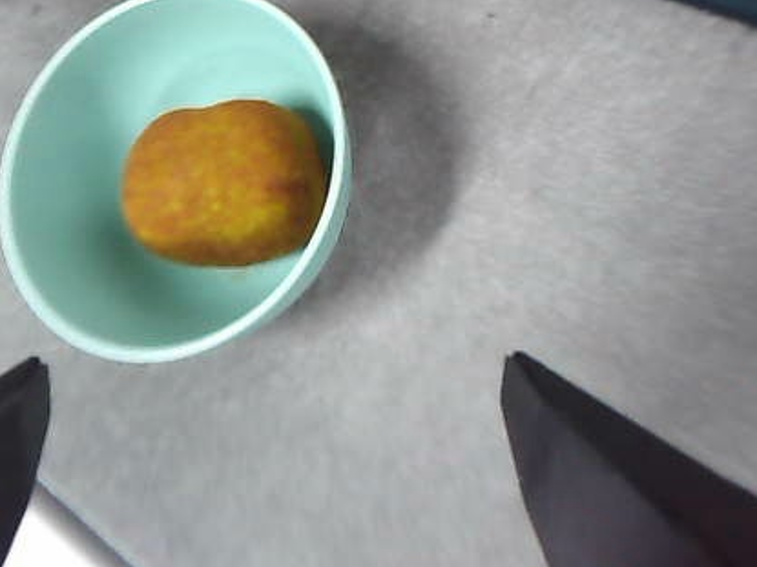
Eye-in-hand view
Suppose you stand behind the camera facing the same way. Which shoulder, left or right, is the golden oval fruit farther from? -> right
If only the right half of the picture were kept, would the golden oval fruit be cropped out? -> yes
